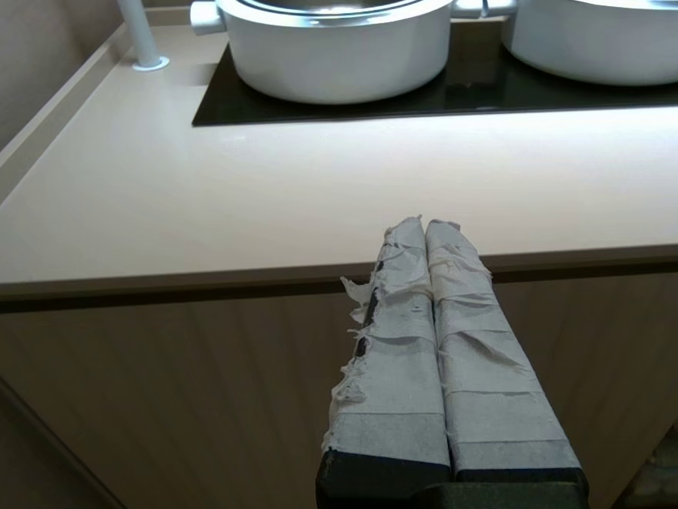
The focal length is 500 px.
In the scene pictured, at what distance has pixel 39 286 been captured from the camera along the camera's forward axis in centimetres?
48.9

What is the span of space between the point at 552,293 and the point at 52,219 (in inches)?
20.67

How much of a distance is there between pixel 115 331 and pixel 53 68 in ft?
1.67

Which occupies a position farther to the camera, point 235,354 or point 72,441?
point 72,441

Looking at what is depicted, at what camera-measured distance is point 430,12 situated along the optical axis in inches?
25.15

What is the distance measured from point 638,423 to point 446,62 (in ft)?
1.97

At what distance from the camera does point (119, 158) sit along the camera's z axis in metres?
0.64

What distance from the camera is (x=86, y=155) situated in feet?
2.15

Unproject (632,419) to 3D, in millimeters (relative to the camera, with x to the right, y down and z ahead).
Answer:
(411, 231, 664)

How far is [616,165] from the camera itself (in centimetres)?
55.9

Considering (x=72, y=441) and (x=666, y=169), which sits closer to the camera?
(x=666, y=169)

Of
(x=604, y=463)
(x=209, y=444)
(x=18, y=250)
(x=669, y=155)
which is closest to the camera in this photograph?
(x=18, y=250)

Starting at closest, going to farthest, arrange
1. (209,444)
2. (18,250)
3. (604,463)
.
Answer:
(18,250) → (209,444) → (604,463)

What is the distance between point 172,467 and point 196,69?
614mm

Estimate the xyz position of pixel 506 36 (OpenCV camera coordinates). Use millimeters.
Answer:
(273, -354, 805)

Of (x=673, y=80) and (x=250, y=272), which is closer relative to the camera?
(x=250, y=272)

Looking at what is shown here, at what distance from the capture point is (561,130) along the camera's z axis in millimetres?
627

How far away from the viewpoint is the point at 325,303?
0.49 metres

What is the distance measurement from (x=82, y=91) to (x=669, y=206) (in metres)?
0.79

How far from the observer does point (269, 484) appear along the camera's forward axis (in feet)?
2.54

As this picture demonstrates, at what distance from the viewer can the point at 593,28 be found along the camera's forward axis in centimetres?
64.9

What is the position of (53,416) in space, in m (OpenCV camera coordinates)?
(-0.353, 0.203, 0.650)

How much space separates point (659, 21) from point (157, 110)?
682mm
